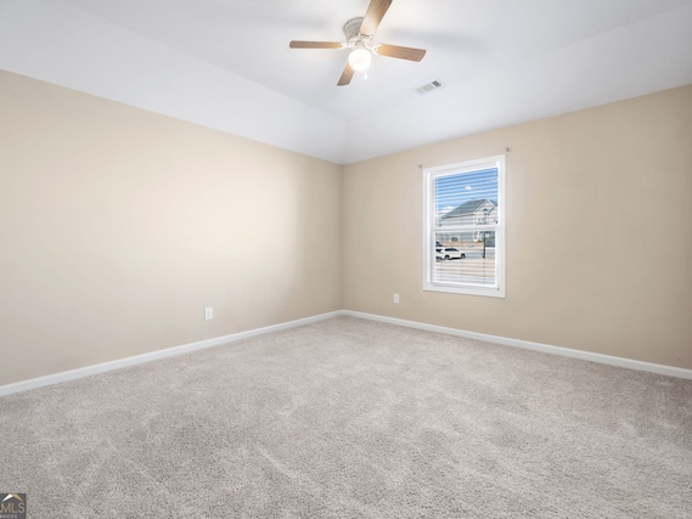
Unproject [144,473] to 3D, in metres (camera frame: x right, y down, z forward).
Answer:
(-0.98, 1.04, 1.55)

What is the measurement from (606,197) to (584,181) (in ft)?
0.78

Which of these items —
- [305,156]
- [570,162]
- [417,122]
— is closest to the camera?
[570,162]

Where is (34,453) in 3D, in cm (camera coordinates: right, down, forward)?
(-166, 103, 168)

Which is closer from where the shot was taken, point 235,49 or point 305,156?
point 235,49

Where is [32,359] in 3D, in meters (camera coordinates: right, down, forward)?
(-2.47, 0.78, 2.48)

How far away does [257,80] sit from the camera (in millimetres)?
3224

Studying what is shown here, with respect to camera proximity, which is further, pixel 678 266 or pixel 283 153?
pixel 283 153

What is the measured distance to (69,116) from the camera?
263cm

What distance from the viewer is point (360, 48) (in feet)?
7.85

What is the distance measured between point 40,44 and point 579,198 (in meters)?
4.69

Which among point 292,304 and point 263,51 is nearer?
point 263,51

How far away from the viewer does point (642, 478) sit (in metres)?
1.58

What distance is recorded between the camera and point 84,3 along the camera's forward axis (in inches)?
85.0

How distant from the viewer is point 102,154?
2.81 meters

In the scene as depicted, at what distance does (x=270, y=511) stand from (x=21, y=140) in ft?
10.2

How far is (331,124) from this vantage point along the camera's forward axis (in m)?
4.28

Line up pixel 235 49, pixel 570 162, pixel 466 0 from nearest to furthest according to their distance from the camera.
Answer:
pixel 466 0, pixel 235 49, pixel 570 162

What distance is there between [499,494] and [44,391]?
3133mm

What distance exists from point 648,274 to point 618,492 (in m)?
2.24

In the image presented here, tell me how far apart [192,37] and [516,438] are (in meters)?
3.61

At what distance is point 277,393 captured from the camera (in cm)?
248

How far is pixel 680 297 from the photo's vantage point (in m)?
2.80
